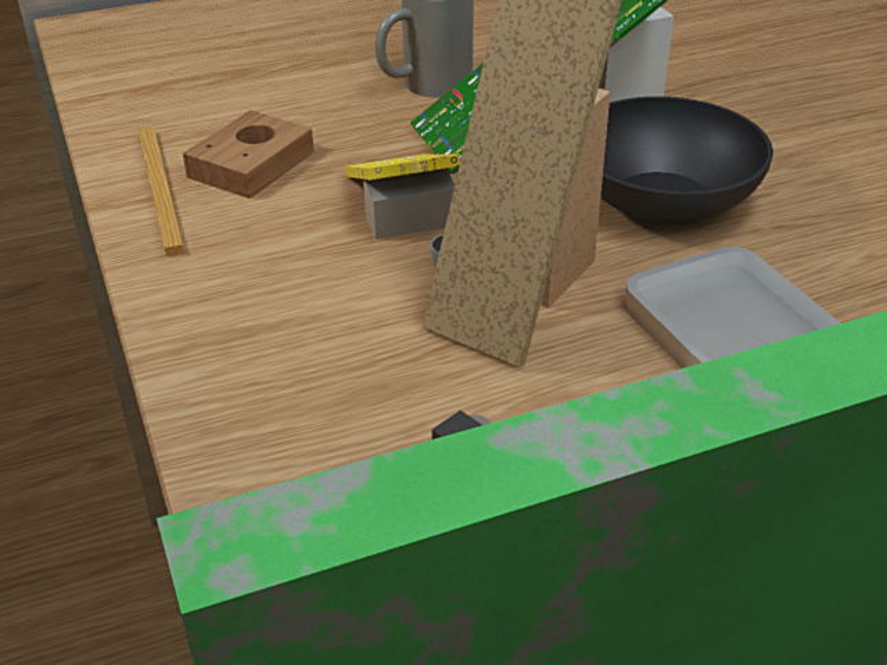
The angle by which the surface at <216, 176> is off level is 90°.
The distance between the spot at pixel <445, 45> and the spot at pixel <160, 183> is 11.4 in.
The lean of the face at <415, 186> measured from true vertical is 90°.
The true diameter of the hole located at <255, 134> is 1.3 in.
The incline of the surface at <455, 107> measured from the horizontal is 32°.
